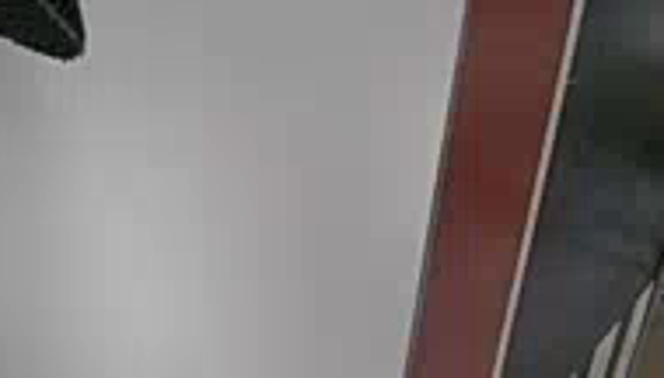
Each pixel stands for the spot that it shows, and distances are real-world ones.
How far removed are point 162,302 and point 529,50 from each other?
266.8 centimetres

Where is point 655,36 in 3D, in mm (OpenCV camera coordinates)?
(1748, -820, 4035)

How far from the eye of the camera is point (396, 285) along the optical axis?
0.543 meters

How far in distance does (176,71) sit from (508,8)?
2424 millimetres

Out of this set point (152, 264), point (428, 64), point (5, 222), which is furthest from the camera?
point (428, 64)

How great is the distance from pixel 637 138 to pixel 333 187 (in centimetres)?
438.0

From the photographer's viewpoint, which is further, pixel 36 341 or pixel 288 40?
pixel 288 40

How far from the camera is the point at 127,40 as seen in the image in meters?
0.312

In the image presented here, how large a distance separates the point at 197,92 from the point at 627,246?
5184mm

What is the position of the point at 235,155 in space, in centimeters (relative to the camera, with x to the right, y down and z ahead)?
(-4.6, -1.6, 37.8)

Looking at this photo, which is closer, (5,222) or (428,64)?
(5,222)

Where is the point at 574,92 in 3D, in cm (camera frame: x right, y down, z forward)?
(106.8, -42.0, 329.1)

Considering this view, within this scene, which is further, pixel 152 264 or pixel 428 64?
pixel 428 64

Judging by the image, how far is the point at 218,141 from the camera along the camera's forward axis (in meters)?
0.365

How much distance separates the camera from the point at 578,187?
12.242ft

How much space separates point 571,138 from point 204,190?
10.728ft

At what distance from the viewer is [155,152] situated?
33.7 centimetres

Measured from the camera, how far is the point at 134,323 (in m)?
0.357

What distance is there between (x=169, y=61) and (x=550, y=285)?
12.444 feet

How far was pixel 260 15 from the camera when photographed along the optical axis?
1.197 ft

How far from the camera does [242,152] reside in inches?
14.95

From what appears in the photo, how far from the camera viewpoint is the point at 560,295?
410.3 centimetres

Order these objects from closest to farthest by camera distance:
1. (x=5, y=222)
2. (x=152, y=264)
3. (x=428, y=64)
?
(x=5, y=222), (x=152, y=264), (x=428, y=64)
